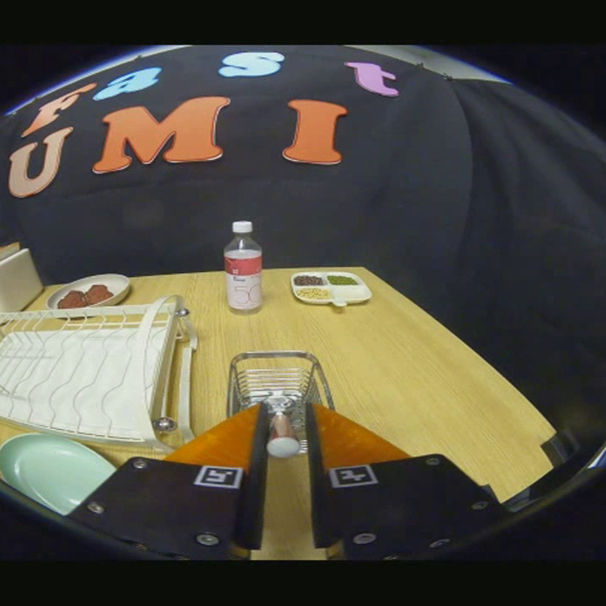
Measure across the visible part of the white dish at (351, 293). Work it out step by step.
Real span ≈ 15.8 cm
Edge pixels: (291, 288), (369, 288)
Span in the image = 369 − 291 = 78 px
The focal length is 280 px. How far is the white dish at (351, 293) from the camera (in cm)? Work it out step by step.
Depth = focal length × real span / span in the image = 280 × 15.8 / 78 = 56.7 cm
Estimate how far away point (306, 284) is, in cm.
56.6
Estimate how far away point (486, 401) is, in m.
0.262
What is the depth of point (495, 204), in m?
0.543
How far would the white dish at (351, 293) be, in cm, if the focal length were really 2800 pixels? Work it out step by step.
Depth = focal length × real span / span in the image = 2800 × 15.8 / 78 = 567.2 cm
